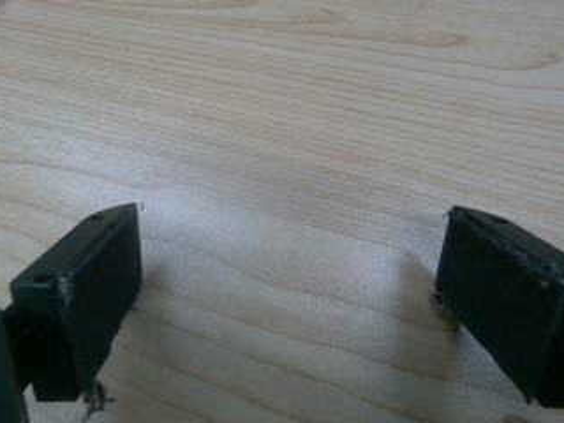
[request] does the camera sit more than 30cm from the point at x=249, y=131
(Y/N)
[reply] N
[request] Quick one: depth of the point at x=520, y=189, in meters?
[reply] Roughly 0.122m.
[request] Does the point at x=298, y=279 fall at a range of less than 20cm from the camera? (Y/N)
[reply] Y
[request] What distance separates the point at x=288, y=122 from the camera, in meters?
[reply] The camera is 0.129m from the point at x=288, y=122.
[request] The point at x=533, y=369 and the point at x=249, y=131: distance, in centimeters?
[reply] approx 9.5cm
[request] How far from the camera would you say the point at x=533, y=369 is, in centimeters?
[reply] I'd say 6.7cm.
